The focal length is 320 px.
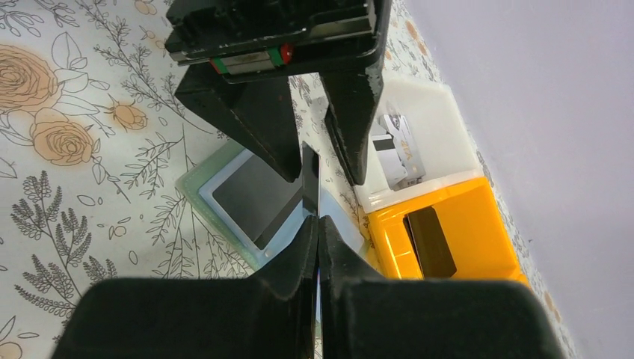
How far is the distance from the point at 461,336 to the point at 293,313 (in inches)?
0.91

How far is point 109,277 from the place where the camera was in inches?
6.92

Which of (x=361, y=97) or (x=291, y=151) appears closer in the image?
(x=361, y=97)

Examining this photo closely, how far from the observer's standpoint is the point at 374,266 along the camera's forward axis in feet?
1.039

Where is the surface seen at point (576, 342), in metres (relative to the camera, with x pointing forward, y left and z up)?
(0.692, -0.555, -0.344)

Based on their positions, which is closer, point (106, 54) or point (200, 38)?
point (200, 38)

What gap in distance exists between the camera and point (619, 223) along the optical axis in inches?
23.04

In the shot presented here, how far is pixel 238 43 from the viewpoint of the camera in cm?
10.7

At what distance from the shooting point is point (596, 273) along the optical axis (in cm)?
63.6

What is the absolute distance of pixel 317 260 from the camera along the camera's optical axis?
0.314 ft

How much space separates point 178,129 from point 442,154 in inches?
12.39

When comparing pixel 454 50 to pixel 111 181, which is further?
pixel 454 50

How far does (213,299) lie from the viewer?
33 millimetres

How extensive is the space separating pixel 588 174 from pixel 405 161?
0.428m

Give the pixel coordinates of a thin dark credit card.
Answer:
(309,176)

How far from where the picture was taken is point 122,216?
183 millimetres

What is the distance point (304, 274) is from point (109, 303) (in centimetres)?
5.3

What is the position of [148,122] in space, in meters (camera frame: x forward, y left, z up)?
(0.211, 0.113, 0.040)
